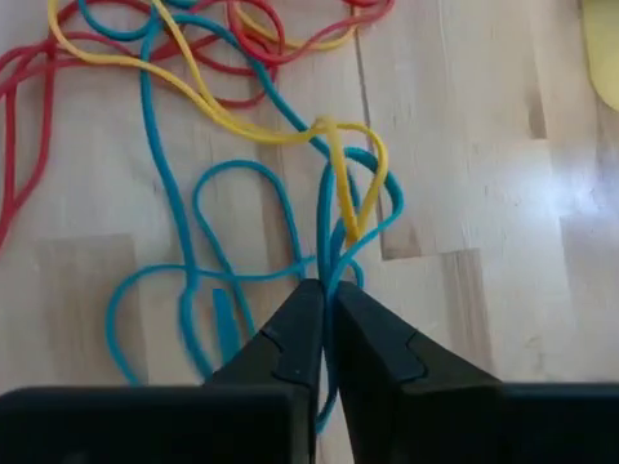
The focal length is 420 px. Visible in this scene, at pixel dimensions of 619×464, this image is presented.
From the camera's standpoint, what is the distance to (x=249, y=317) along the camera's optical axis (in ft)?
0.48

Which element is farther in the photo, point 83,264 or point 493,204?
point 493,204

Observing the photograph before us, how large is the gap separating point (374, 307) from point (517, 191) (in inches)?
5.08

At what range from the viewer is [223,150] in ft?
0.49

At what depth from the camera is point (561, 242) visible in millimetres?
193

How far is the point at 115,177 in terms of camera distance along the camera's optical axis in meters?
0.14

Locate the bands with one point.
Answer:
(173,168)

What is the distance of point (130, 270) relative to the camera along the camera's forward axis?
0.449ft

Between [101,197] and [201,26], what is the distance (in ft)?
0.23

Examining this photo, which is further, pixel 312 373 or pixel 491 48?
pixel 491 48

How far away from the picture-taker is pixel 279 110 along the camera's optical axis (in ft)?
0.51

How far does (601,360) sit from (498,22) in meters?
0.16

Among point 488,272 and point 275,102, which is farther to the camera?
point 488,272

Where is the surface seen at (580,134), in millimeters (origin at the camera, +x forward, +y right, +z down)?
(199, 126, -45)

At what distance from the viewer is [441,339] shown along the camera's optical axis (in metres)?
0.17

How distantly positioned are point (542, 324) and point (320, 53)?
0.485ft

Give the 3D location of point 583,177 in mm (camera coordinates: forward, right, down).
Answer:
(198, 127, -25)

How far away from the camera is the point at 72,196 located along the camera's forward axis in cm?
13.3
